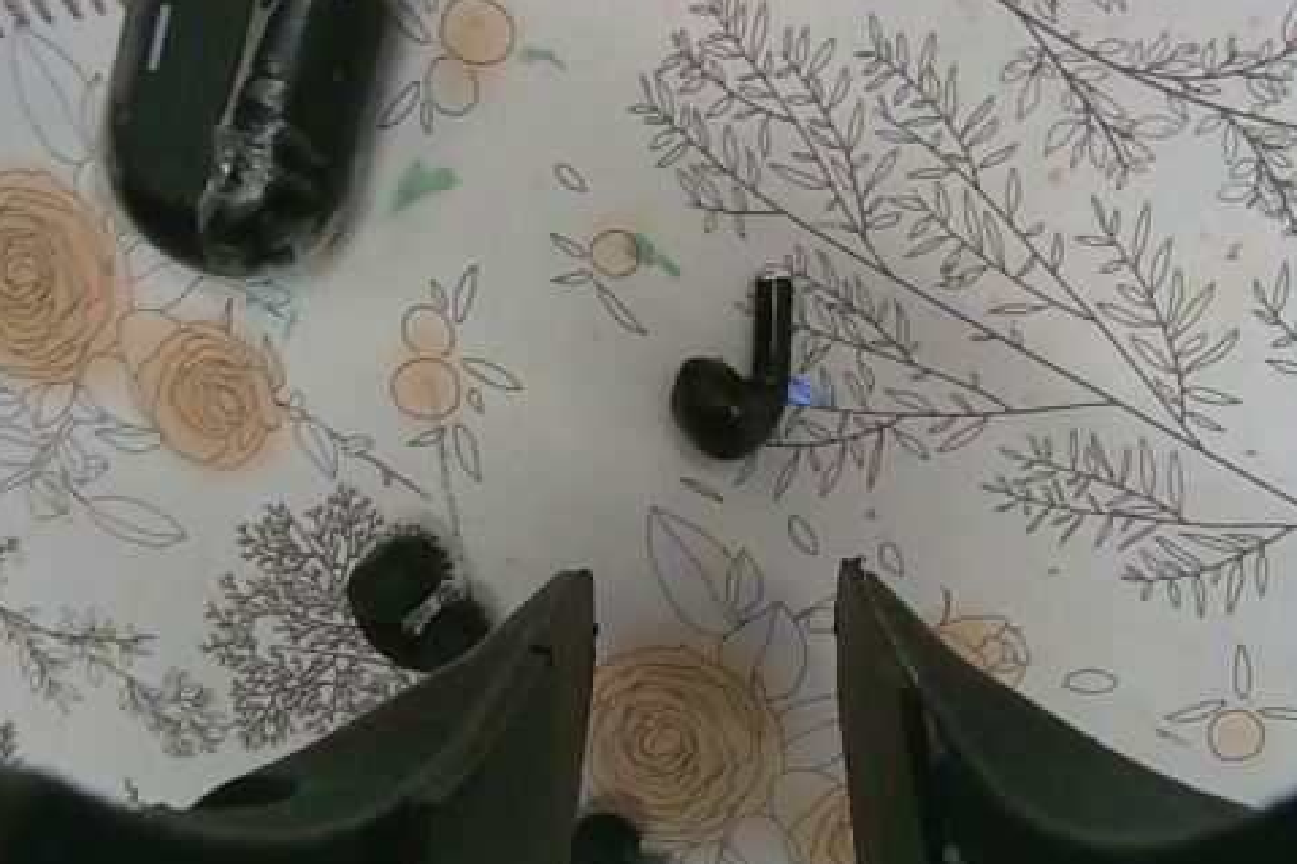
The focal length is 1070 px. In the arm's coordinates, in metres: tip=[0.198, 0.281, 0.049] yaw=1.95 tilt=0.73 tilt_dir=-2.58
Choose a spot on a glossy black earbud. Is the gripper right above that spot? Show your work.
Glossy black earbud: at (402, 578)
Where the gripper would land: (751, 539)
Error right in the picture ≈ -0.058 m
Error up in the picture ≈ -0.006 m
Picture right, in the arm's axes = (cos(yaw), sin(yaw)) = (cos(1.95), sin(1.95)) = (-0.370, 0.929)
Picture up, in the arm's axes = (-sin(yaw), cos(yaw)) = (-0.929, -0.370)
Move = error right × picture right + error up × picture up = -0.058 × (-0.370, 0.929) + (-0.006) × (-0.929, -0.370) = (0.027, -0.052) m
Target = tip + move = (0.198, 0.281) + (0.027, -0.052) = (0.225, 0.229) m
Distance to move = √(0.027² + (-0.052)²) = 0.059 m
Lined up (within 0.02 m)? 0.059 ≥ 0.02, so no
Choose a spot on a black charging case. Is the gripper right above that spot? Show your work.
Black charging case: at (245, 85)
Where the gripper would land: (751, 539)
Error right in the picture ≈ -0.072 m
Error up in the picture ≈ 0.073 m
Picture right, in the arm's axes = (cos(yaw), sin(yaw)) = (cos(1.95), sin(1.95)) = (-0.370, 0.929)
Picture up, in the arm's axes = (-sin(yaw), cos(yaw)) = (-0.929, -0.370)
Move = error right × picture right + error up × picture up = -0.072 × (-0.370, 0.929) + 0.073 × (-0.929, -0.370) = (-0.041, -0.094) m
Target = tip + move = (0.198, 0.281) + (-0.041, -0.094) = (0.157, 0.187) m
Distance to move = √((-0.041)² + (-0.094)²) = 0.103 m
Lined up (within 0.02 m)? 0.103 ≥ 0.02, so no
